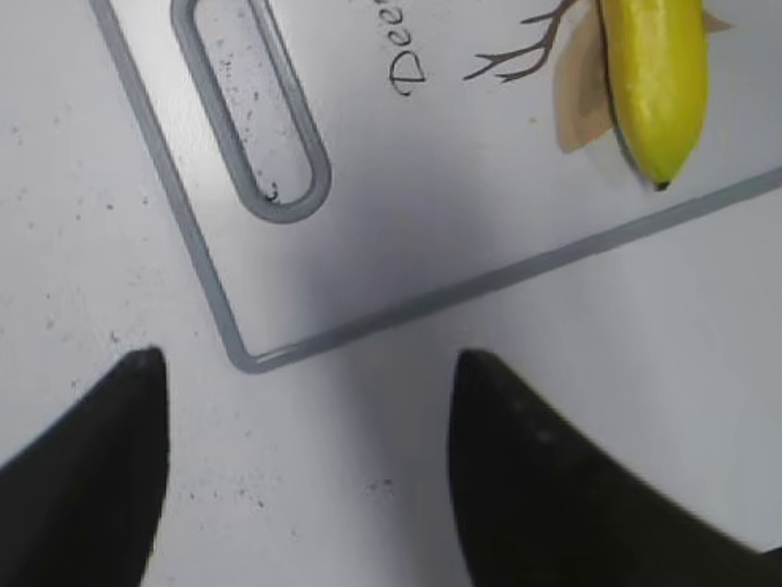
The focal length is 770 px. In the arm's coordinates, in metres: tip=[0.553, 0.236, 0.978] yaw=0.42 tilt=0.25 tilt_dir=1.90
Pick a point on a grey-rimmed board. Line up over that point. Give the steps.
Grey-rimmed board: at (444, 198)
Where the gripper would land: (290, 229)
Offset right in the image ≈ 0.063 m
Offset up in the image ≈ 0.014 m
Image right, in the arm's axes = (cos(yaw), sin(yaw)) = (cos(0.42), sin(0.42)) = (0.913, 0.408)
Image up, in the arm's axes = (-sin(yaw), cos(yaw)) = (-0.408, 0.913)
Move = offset right × image right + offset up × image up = 0.063 × (0.913, 0.408) + 0.014 × (-0.408, 0.913) = (0.052, 0.038) m
Target = tip + move = (0.553, 0.236) + (0.052, 0.038) = (0.605, 0.274) m
Distance to move = √(0.052² + 0.038²) = 0.064 m
Lined up before the move (within 0.02 m)? 0.064 ≥ 0.02, so no
